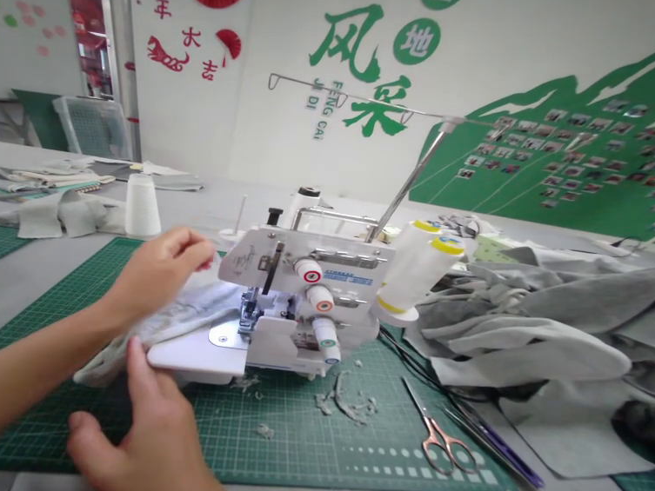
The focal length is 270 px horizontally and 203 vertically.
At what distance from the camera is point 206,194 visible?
331.8 cm

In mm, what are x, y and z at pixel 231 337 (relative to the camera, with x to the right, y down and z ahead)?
(-97, 123, 254)

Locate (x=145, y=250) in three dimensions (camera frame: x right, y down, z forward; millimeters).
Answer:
(-151, 5, 198)

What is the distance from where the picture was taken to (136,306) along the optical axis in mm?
175

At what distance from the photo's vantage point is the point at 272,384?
0.320 metres

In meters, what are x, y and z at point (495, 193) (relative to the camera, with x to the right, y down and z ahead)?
(2.013, -0.851, 3.927)

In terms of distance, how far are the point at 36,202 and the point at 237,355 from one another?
25.22 inches

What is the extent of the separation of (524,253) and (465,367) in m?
0.349

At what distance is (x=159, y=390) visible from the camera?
0.190 meters

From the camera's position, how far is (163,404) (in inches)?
7.25

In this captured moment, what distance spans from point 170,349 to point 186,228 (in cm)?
15.1

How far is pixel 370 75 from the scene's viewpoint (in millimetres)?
2498

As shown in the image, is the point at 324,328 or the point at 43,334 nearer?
the point at 43,334

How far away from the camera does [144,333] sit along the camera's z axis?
8.79 inches

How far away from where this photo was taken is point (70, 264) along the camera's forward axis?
0.395 meters

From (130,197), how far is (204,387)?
47.6cm

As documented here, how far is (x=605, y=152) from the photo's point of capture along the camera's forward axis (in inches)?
141.87

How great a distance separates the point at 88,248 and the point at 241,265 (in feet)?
1.454

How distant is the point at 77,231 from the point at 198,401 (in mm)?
527
